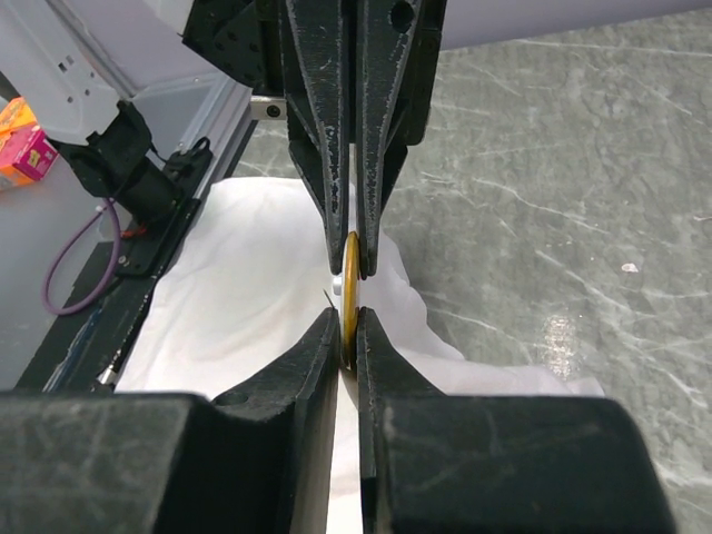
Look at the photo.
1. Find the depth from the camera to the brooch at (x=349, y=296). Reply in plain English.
12.5 cm or so.
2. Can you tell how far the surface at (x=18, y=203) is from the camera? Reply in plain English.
68.5 cm from the camera.
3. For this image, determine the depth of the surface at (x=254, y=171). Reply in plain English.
It's about 54.5 cm away.
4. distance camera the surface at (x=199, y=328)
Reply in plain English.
42.6 cm, roughly.
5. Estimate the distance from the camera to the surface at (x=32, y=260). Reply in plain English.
58.4 cm or so.
